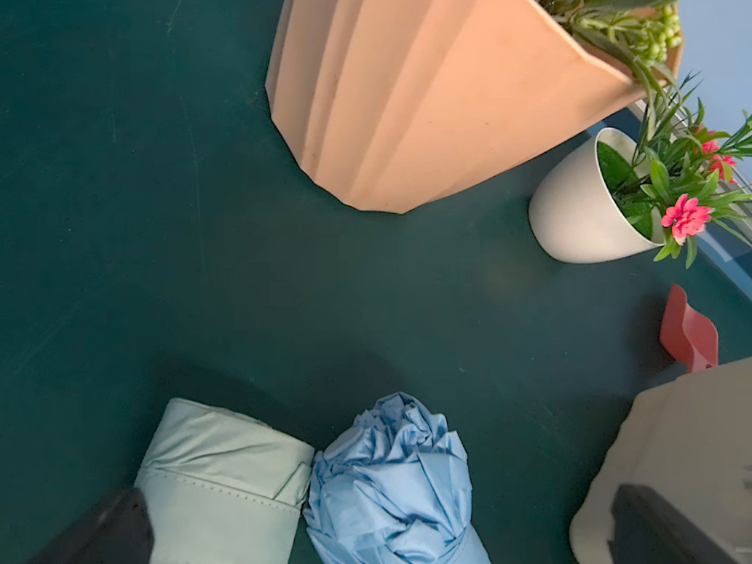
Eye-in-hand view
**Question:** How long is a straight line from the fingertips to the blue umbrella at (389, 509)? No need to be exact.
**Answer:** 5 inches

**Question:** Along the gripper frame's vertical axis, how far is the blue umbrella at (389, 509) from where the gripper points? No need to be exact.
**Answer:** 4 inches down

